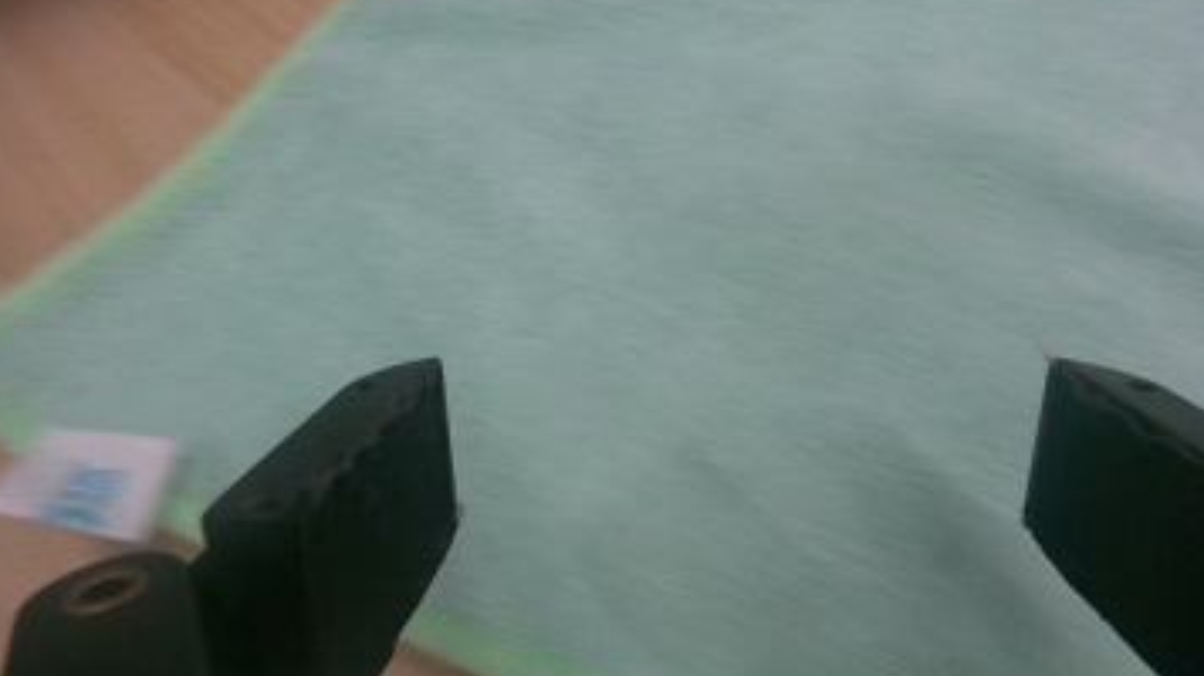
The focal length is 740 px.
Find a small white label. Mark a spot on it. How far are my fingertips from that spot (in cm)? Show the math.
Where the fingertips would meet: at (733, 397), depth ~ 11.2 cm
Small white label: at (79, 478), depth ~ 14.8 cm
Ahead = object depth - fingertip depth = 14.8 - 11.2 = 3.6 cm
Right of the fingertips ~ -12.9 cm
Down from the fingertips ~ 1.9 cm
Distance = sqrt(ahead**2 + right**2 + down**2) = sqrt(3.6**2 + (-12.9)**2 + 1.9**2) = 13.5 cm
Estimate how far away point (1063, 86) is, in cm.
16.6
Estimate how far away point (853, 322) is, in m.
0.144
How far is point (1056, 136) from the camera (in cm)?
15.9
